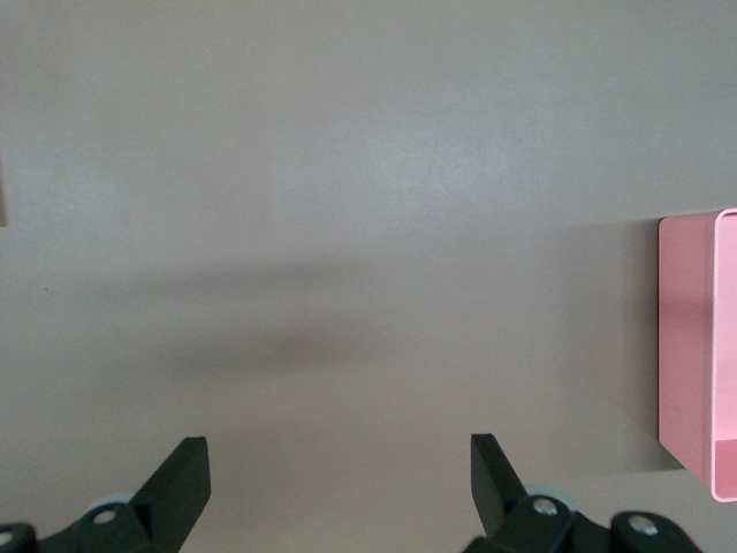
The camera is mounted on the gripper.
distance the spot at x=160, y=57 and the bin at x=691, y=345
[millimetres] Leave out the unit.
685

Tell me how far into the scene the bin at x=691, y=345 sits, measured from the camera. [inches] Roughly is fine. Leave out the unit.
20

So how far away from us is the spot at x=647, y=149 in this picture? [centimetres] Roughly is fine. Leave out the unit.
53

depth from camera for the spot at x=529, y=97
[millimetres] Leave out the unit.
518

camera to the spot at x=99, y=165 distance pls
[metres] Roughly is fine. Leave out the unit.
0.52

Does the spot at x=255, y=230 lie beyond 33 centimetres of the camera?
Yes

